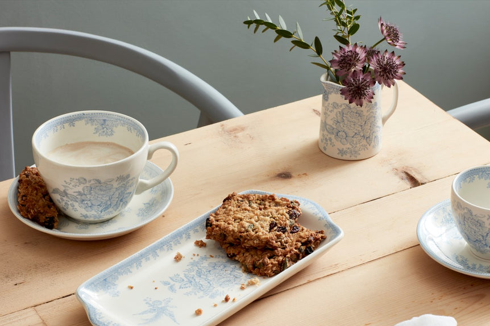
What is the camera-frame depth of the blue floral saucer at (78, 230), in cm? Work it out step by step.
Edge pixels: (10, 210), (173, 192)
Real size across the line of sight ≈ 17.6 cm
Size in the image = √((173 − 10)² + (210 − 192)²) = 164 px
Focal length ≈ 1380 px
Depth = focal length × real size / size in the image = 1380 × 17.6 / 164 = 148.1 cm
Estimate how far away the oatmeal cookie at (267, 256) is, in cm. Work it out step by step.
Edge pixels: (229, 257), (324, 233)
Real size across the line of sight ≈ 10.1 cm
Size in the image = √((324 − 229)² + (257 − 233)²) = 98 px
Depth = focal length × real size / size in the image = 1380 × 10.1 / 98 = 142.2 cm
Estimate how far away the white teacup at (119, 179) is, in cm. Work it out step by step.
Edge pixels: (33, 160), (178, 160)
Real size across the line of sight ≈ 15.4 cm
Size in the image = 178 − 33 = 145 px
Depth = focal length × real size / size in the image = 1380 × 15.4 / 145 = 146.6 cm
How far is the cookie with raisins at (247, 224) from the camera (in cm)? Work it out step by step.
Edge pixels: (206, 220), (295, 225)
Real size across the line of sight ≈ 9.4 cm
Size in the image = √((295 − 206)² + (225 − 220)²) = 89 px
Depth = focal length × real size / size in the image = 1380 × 9.4 / 89 = 145.8 cm
